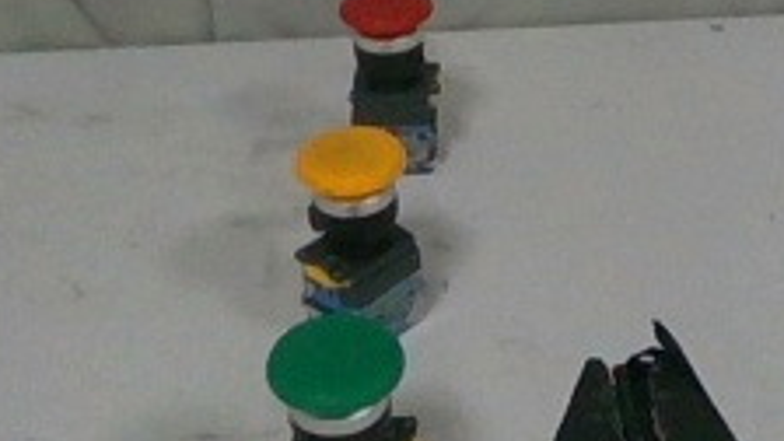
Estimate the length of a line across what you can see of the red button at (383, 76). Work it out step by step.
Actual span ~ 3.6 cm
Opposite edges: (351, 80), (438, 71)
Span in pixels = sqrt((438 - 351)**2 + (80 - 71)**2) = 87 px
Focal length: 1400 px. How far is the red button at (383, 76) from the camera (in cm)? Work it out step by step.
Depth = focal length * actual span / span in pixels = 1400 * 3.6 / 87 = 57.9 cm
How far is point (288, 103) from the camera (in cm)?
64.6
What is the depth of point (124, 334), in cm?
51.2
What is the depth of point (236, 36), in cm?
69.4
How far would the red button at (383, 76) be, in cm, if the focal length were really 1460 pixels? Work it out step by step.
Depth = focal length * actual span / span in pixels = 1460 * 3.6 / 87 = 60.4 cm
